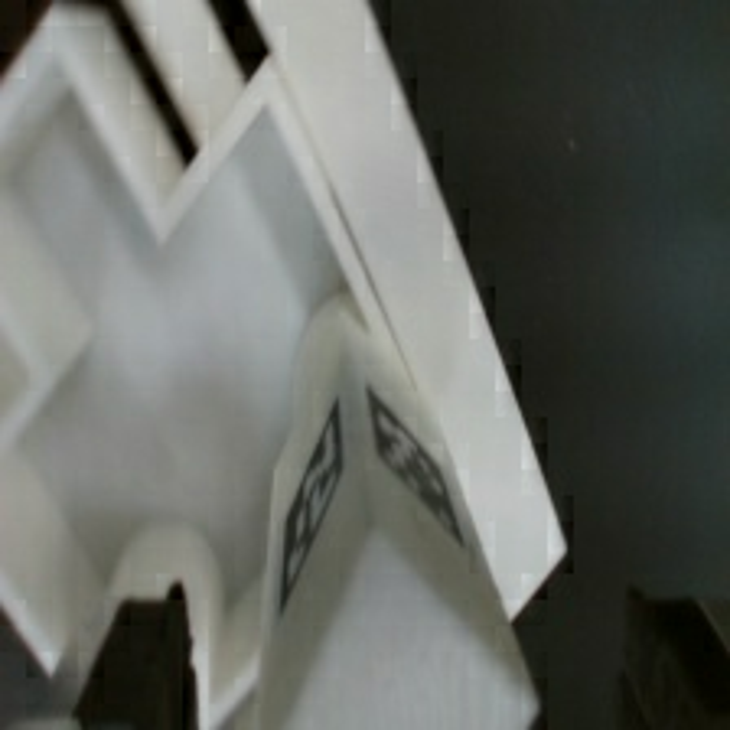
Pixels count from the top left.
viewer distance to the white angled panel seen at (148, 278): 14.5 cm.
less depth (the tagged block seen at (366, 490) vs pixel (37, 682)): The tagged block seen at (366, 490).
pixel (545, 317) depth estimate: 16.6 cm.
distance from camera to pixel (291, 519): 10.6 cm.
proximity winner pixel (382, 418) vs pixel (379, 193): Pixel (382, 418).
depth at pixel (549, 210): 15.9 cm.
